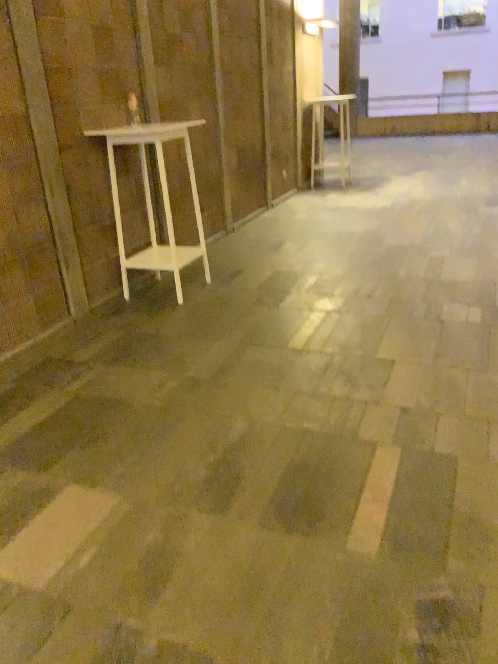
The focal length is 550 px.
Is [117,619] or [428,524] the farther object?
[428,524]

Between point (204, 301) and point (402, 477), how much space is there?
2253mm

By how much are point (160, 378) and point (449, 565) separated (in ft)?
5.59

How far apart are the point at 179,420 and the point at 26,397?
0.87 m

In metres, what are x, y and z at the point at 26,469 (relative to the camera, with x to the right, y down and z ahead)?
(-0.91, 0.59, 2.26)

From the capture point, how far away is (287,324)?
3.47 m

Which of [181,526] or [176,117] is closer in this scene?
[181,526]

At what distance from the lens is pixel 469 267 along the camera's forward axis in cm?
413

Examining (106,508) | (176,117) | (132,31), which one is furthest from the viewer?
(176,117)

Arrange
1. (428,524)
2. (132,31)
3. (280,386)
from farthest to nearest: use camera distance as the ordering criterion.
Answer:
(132,31)
(280,386)
(428,524)

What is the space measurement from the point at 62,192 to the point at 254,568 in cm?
262

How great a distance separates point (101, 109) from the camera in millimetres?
3768

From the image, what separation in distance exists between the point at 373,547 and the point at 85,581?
0.91 meters

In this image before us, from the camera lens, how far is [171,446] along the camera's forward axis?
232 cm

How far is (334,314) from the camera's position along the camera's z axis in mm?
3545

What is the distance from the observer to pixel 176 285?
389cm

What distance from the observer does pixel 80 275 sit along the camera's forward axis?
3664mm

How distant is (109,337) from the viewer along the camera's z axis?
11.4ft

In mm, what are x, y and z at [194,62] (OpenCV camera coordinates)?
(-476, -2341, 4922)

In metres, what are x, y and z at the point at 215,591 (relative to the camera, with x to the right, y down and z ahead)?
(-0.10, 0.79, 1.64)

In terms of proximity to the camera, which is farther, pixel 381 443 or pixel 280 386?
pixel 280 386

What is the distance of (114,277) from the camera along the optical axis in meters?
4.07

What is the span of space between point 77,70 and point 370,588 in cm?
338
